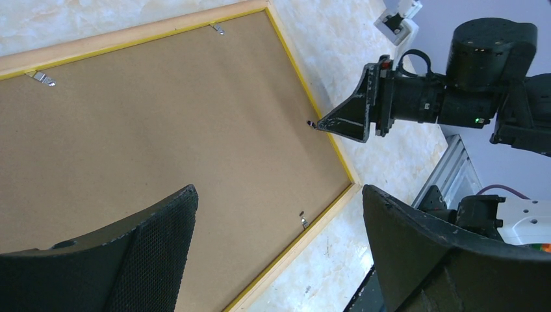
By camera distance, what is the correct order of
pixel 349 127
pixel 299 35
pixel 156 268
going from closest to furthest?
pixel 156 268 → pixel 349 127 → pixel 299 35

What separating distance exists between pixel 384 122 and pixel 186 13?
29.1 cm

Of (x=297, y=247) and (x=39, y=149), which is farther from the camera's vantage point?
(x=297, y=247)

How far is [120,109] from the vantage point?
0.295 m

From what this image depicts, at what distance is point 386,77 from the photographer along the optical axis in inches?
13.29

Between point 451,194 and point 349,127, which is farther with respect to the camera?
point 451,194

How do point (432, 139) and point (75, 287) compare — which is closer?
point (75, 287)

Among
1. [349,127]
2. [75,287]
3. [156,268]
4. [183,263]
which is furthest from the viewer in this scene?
[349,127]

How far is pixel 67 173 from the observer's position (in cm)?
26.1

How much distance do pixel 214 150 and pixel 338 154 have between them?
22.3 cm

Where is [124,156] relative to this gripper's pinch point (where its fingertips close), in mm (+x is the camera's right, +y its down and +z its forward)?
(-162, -18, 141)

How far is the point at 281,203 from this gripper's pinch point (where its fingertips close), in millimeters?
250

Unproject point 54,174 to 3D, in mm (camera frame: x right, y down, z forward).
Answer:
(-208, 17, 256)

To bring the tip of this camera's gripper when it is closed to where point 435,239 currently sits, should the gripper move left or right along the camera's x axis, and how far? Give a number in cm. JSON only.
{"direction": "right", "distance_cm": 4.4}

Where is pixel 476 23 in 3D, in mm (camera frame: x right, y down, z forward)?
(202, -136, 286)

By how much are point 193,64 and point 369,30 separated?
0.410 m

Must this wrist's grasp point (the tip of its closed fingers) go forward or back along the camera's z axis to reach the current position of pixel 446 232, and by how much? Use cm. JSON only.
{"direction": "back", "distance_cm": 6.6}

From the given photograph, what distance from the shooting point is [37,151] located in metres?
0.251

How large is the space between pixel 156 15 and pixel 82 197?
0.733 ft

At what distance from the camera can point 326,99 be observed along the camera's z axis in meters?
0.483

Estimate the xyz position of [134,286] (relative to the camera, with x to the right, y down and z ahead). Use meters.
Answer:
(-0.044, 0.039, 0.084)

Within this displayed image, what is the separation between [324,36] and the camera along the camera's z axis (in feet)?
1.661

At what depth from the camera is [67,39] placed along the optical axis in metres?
0.278

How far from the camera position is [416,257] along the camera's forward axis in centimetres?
9.0

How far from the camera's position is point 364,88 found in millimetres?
354

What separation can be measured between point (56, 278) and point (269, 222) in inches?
13.05

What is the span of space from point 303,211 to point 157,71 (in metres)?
0.268
